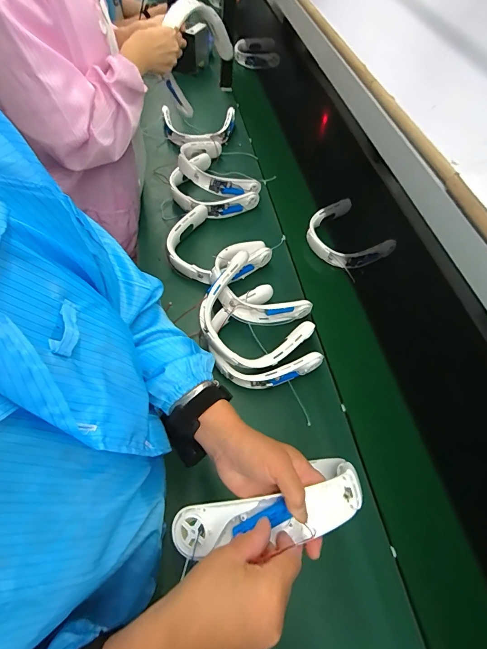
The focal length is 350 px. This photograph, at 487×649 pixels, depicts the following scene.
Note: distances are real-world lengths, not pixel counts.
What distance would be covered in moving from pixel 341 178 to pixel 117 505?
6.532 ft

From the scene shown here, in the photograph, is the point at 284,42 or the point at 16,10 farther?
the point at 284,42

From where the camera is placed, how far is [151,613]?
26.3 centimetres

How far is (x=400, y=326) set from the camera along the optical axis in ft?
3.07

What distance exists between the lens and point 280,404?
0.70 meters

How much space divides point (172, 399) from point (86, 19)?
0.66 m

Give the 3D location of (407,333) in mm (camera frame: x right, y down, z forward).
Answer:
(434, 23, 917)

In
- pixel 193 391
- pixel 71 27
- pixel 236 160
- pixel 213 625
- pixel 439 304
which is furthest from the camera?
pixel 236 160

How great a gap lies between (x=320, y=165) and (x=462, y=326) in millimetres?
1489

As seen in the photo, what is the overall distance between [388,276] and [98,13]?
2.837 feet

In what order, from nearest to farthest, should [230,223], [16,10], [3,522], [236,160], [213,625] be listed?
[3,522]
[213,625]
[16,10]
[230,223]
[236,160]

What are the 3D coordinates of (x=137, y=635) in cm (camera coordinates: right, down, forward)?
(-7.9, 23.2, 25.8)

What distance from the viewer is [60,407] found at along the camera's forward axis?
216mm

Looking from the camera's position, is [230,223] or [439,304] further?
[230,223]

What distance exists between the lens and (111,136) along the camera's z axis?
25.04 inches

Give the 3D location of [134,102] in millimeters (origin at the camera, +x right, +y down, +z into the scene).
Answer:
(-212, -430, 672)

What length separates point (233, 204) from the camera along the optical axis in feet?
3.21

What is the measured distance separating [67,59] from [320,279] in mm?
684

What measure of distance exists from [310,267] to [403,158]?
1.736ft

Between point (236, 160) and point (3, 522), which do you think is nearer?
point (3, 522)

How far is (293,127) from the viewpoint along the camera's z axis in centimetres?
214.5

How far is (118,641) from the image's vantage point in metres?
0.26

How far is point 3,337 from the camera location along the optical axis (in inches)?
7.77
